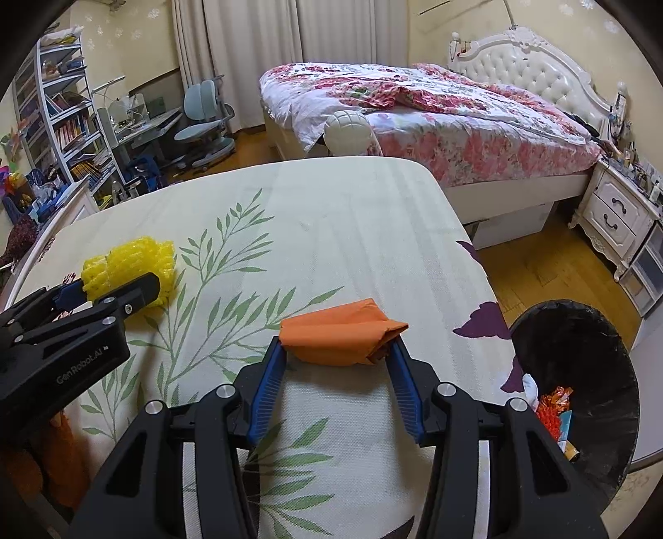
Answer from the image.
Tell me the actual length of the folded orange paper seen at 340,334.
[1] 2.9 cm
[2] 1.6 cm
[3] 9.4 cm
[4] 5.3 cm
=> 4
